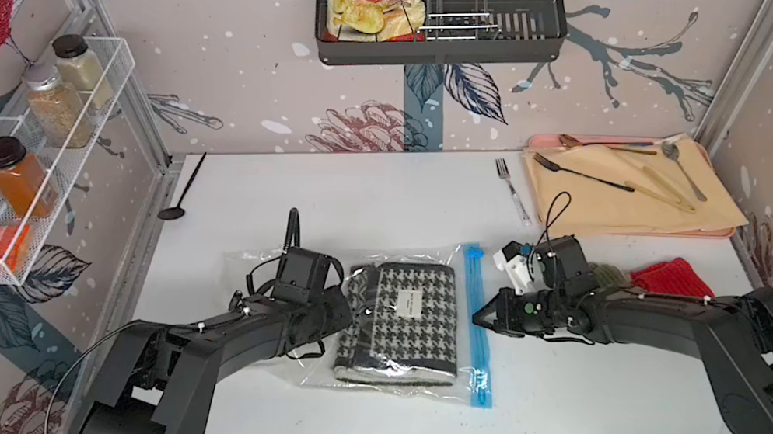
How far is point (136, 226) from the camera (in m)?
1.184
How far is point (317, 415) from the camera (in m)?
0.887
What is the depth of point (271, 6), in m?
1.032
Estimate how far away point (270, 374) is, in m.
0.913
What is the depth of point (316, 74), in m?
1.151
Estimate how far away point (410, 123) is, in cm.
124.0
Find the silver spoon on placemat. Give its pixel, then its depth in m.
(670, 149), 1.229 m
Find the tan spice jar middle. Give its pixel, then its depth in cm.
(59, 109), 76.1 cm
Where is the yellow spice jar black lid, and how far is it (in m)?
(75, 64), 0.819 m
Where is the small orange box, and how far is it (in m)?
(3, 242), 0.684 m
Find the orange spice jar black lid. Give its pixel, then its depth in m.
(20, 182), 0.680 m
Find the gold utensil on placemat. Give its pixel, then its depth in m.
(675, 197), 1.152 m
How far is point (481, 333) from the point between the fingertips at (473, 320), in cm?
2.5
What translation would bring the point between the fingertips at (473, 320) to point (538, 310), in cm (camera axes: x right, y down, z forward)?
8.0, -3.7, -11.2
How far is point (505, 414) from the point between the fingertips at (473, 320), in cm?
15.2
